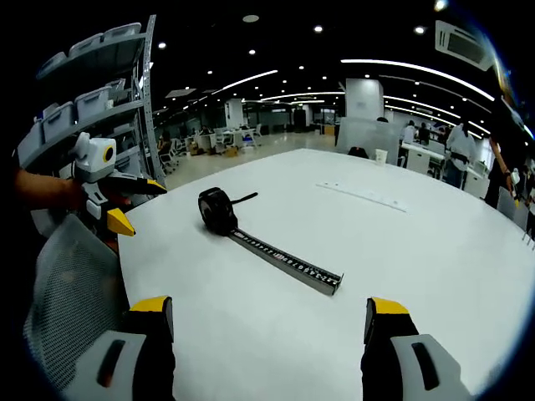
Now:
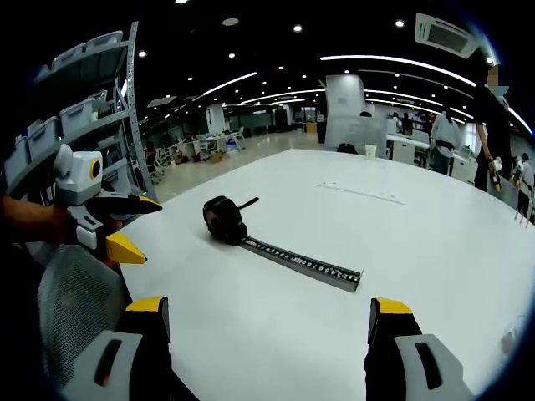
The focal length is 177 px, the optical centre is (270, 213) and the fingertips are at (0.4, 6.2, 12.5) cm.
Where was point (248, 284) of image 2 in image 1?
[228, 274]
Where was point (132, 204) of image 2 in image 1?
[140, 185]
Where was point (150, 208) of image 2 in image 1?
[155, 191]
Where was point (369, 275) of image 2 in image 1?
[352, 280]
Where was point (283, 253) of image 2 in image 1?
[267, 248]
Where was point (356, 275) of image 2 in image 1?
[335, 278]
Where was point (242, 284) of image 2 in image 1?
[223, 273]
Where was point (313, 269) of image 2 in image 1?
[292, 267]
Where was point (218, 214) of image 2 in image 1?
[210, 204]
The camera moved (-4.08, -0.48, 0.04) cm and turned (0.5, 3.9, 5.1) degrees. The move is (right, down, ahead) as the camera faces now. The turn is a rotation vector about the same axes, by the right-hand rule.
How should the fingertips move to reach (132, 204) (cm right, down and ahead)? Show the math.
Same point in image 1: (140, 185)
Lens distortion: too large to triangulate
Estimated depth ~ 21.6 cm
Right of the camera ~ -21.7 cm
Down from the camera ~ -1.4 cm
From the fingertips = (right, down, depth) - fingertips = (-21.7, -1.4, 21.6) - (0.4, 6.2, 12.5) = (-22.1, -7.6, 9.1) cm
Would closing now pinch that exact spot? no
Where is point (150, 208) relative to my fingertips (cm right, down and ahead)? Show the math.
Same point in image 1: (155, 191)
Lens distortion: too large to triangulate
Estimated depth ~ 24.2 cm
Right of the camera ~ -19.8 cm
Down from the camera ~ -0.8 cm
From the fingertips = (right, down, depth) - fingertips = (-19.8, -0.8, 24.2) - (0.4, 6.2, 12.5) = (-20.2, -7.0, 11.7) cm
Would closing now pinch that exact spot? no
